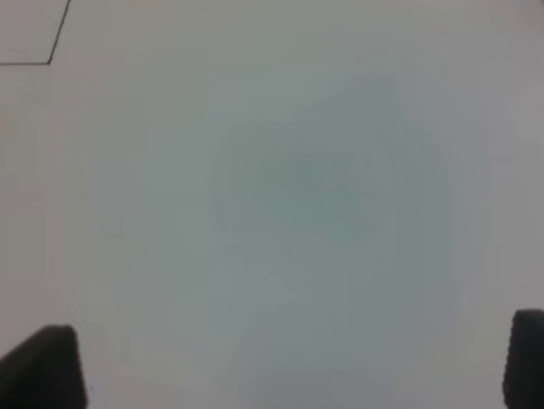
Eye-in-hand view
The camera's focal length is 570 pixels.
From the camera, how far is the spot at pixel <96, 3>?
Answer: Somewhere near 56.7 cm.
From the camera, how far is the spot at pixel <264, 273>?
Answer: Somewhere near 36.8 cm.
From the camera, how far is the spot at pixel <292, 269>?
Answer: Somewhere near 37.0 cm.
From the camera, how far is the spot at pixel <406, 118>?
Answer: Somewhere near 46.2 cm.
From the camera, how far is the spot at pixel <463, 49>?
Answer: Somewhere near 51.9 cm.
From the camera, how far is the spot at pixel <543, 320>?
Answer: Somewhere near 10.9 cm.
